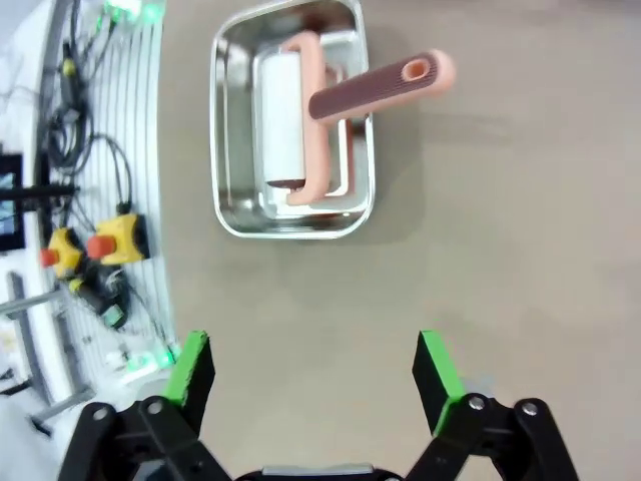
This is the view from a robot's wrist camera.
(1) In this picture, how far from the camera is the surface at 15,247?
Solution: It's roughly 68.1 cm from the lens.
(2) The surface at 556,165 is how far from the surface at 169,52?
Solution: Roughly 40.0 cm in a straight line.
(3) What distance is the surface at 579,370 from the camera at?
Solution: Roughly 23.9 cm.
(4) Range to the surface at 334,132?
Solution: 28.8 cm from the camera.
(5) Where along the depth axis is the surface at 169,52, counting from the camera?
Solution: The depth is 34.6 cm.
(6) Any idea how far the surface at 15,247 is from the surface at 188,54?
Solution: Close to 74.4 cm.
